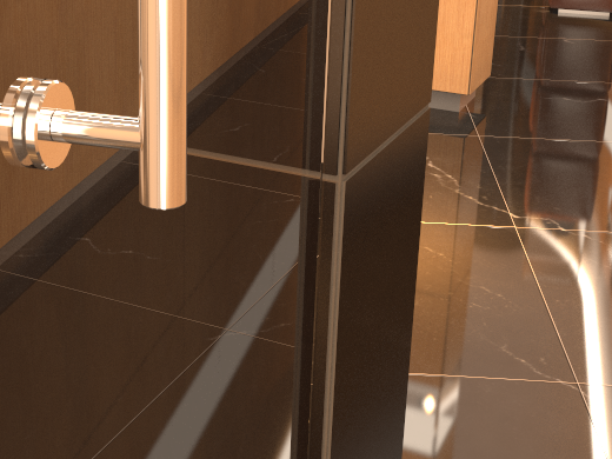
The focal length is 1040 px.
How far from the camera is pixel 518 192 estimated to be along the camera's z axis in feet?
13.0

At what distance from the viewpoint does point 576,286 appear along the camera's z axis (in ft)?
10.6

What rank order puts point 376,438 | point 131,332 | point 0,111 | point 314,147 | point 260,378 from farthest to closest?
point 376,438, point 314,147, point 260,378, point 131,332, point 0,111

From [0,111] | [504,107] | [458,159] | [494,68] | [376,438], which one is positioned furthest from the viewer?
[494,68]

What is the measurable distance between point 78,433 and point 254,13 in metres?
0.44

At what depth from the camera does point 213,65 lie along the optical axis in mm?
823

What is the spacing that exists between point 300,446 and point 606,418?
135cm

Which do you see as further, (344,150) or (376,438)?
(376,438)

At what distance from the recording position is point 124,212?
671 millimetres

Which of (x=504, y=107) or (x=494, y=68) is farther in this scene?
(x=494, y=68)

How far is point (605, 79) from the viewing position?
5.53m

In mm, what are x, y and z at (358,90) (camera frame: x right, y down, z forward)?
(69, -183, 1361)

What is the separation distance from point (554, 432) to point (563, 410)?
0.34ft

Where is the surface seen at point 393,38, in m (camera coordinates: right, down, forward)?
(0.12, -0.27, 1.46)

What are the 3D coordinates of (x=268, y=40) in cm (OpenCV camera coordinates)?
(-4, -18, 99)

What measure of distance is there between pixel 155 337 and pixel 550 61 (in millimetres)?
5377

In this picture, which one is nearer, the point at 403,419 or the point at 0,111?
the point at 0,111

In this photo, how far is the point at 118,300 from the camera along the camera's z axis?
68 cm

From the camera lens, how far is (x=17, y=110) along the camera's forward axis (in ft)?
1.66

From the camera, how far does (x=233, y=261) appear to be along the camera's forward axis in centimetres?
97

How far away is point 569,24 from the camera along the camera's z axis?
6.79 m

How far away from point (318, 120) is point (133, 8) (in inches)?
26.6

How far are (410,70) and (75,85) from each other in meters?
1.05
